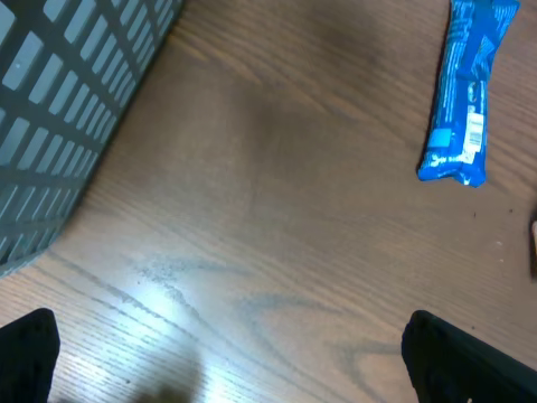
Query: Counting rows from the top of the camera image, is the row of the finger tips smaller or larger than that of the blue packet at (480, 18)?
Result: larger
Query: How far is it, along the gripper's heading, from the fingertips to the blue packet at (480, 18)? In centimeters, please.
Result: 32.9
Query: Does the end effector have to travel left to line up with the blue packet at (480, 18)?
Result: no
